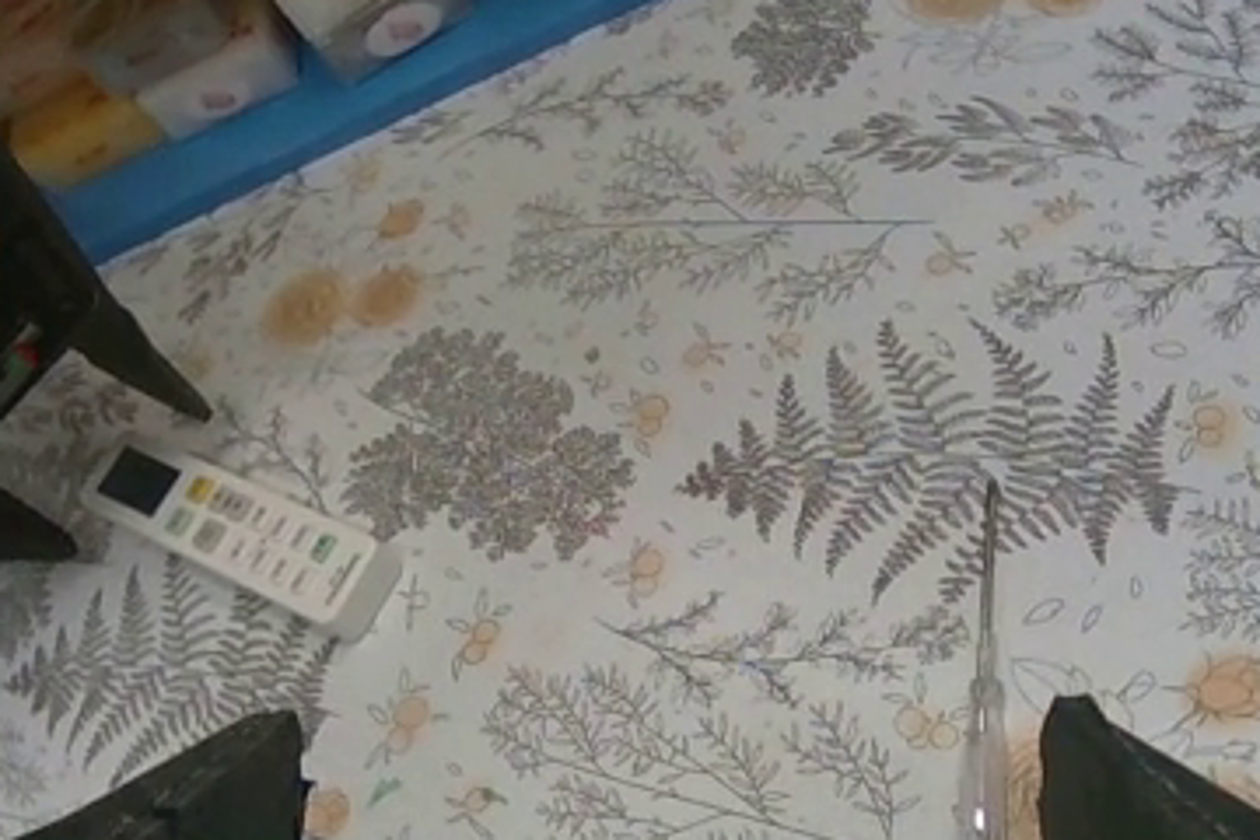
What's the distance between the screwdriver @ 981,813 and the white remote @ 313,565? around 24.4 cm
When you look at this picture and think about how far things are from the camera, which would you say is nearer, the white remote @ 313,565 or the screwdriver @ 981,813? the screwdriver
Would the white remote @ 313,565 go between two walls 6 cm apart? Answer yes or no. yes
